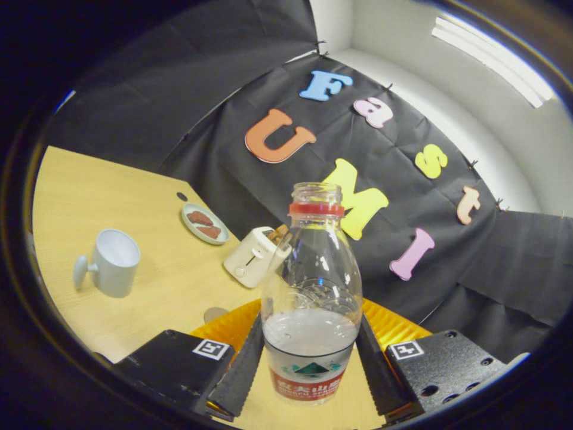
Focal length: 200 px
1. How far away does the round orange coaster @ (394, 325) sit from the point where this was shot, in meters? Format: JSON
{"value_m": 0.082}
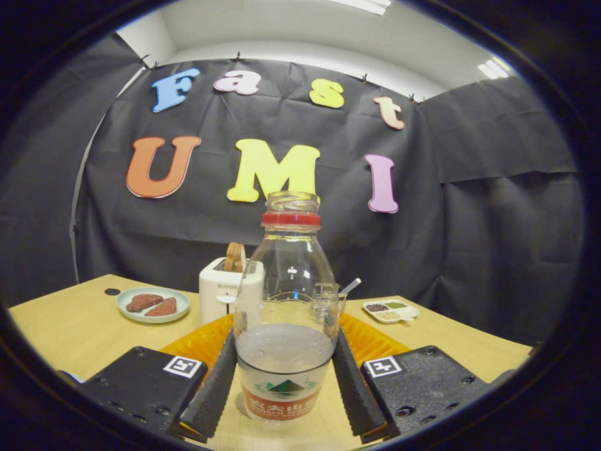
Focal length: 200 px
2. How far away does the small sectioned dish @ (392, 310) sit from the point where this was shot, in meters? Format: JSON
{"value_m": 0.538}
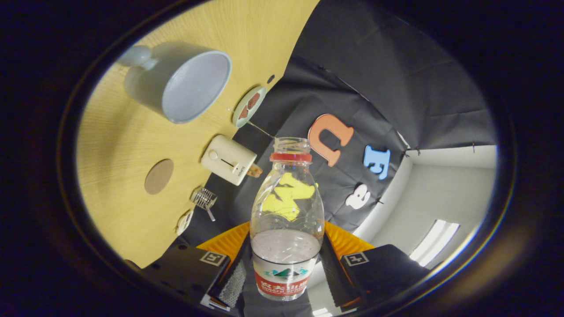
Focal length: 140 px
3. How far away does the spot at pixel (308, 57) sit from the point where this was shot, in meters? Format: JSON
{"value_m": 0.664}
